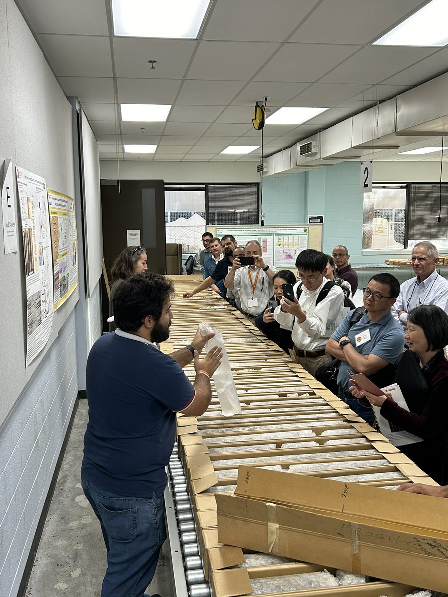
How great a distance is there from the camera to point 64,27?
3342mm

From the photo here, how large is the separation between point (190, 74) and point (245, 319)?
2.37 meters

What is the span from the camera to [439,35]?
12.3ft

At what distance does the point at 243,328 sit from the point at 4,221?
236cm

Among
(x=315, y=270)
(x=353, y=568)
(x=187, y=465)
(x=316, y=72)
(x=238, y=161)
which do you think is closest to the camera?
(x=353, y=568)

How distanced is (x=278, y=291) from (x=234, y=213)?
8606mm

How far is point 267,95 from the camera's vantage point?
543 centimetres

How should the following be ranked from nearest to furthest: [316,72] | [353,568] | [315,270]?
[353,568]
[315,270]
[316,72]

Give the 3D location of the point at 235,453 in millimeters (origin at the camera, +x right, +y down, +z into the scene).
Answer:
(44, 606, 1880)

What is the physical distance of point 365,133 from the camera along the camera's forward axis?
6.26 meters

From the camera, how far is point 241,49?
3877 millimetres

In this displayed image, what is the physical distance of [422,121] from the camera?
505 centimetres

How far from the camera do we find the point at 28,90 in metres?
2.82

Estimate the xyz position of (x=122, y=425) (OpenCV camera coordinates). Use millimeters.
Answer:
(-370, 462, 1756)

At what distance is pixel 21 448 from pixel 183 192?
393 inches

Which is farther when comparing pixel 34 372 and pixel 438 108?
pixel 438 108

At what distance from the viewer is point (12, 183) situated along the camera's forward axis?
2.23 m

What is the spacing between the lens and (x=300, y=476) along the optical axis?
56.2 inches

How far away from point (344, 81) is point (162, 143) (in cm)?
444

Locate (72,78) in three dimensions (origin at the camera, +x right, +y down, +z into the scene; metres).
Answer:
(-1.44, -2.10, 4.58)

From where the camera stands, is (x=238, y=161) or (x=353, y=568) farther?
(x=238, y=161)

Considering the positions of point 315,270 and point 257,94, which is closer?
point 315,270

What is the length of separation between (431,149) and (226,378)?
874 centimetres
